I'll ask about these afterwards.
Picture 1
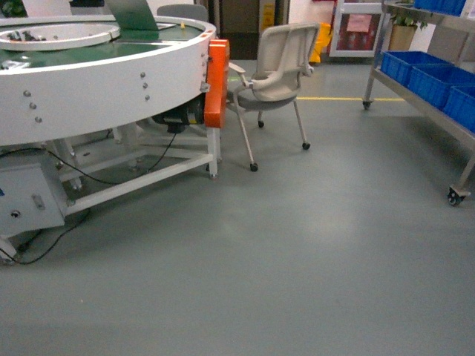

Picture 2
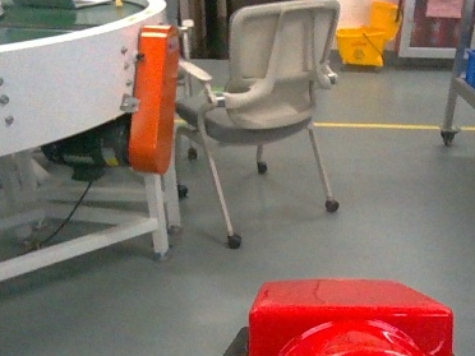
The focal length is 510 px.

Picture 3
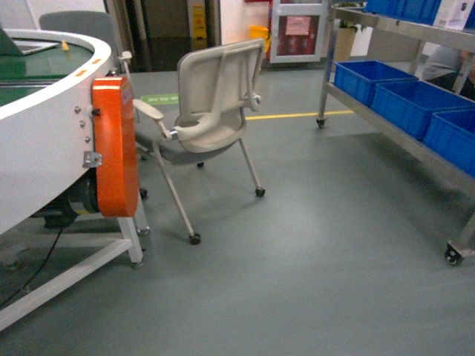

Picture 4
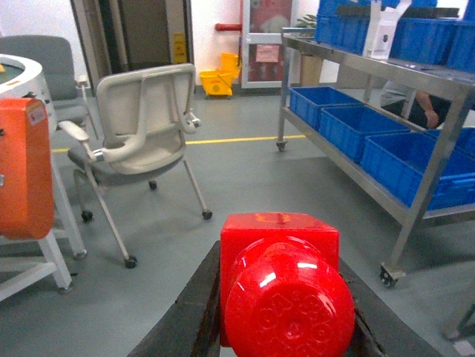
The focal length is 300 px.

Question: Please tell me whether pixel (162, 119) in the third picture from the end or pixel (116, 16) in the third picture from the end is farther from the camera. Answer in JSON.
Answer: {"result": "pixel (116, 16) in the third picture from the end"}

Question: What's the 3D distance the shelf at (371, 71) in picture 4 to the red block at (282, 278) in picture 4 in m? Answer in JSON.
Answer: {"result_m": 1.49}

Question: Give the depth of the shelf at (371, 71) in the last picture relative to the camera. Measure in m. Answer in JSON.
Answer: {"result_m": 1.33}

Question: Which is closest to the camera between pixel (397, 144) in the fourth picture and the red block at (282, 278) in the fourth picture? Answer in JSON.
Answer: {"result": "red block at (282, 278) in the fourth picture"}

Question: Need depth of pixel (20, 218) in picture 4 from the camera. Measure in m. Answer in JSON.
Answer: {"result_m": 0.89}

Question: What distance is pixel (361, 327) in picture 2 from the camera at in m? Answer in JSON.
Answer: {"result_m": 0.07}

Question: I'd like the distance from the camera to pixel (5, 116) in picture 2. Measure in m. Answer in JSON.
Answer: {"result_m": 1.26}

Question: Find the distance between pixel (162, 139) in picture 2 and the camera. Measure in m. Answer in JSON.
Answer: {"result_m": 1.61}

